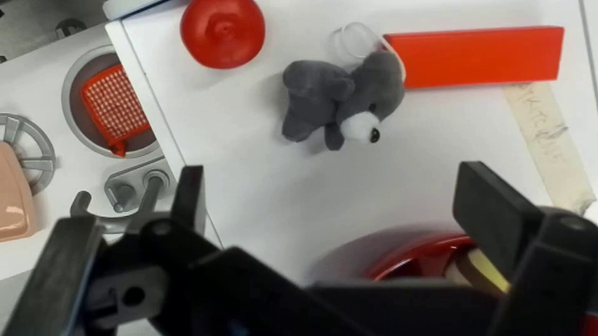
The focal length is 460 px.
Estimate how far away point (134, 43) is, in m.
0.256
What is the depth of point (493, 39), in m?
0.246
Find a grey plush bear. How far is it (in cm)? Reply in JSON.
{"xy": [319, 97], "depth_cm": 23.6}
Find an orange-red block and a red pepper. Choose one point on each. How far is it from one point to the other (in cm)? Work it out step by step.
Orange-red block: at (476, 57), depth ≈ 24.8 cm
Red pepper: at (222, 27), depth ≈ 21.0 cm
Gap in the image plane ≈ 13.4 cm
Depth gap = 24.8 - 21.0 = 3.8 cm
Straight-line distance = √(gap in the image plane² + depth gap²) = √(13.4² + 3.8²) = 13.9 cm
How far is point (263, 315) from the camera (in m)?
0.080
